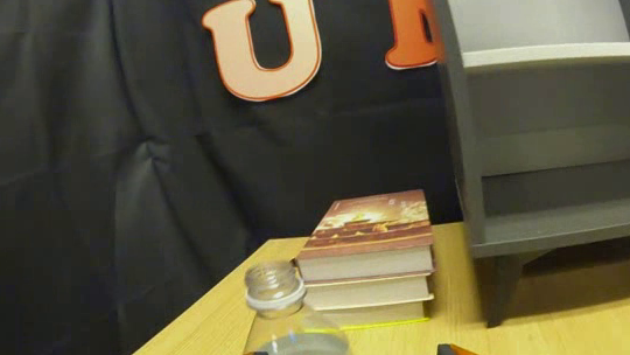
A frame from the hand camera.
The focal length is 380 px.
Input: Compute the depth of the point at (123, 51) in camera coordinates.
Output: Approximately 885 millimetres
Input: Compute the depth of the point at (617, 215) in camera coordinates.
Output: Approximately 321 millimetres
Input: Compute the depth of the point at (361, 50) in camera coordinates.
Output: Approximately 757 millimetres
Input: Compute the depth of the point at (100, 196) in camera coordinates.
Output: Approximately 798 millimetres
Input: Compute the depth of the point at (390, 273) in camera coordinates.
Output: Approximately 456 millimetres
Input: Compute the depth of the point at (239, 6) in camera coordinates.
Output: Approximately 807 millimetres
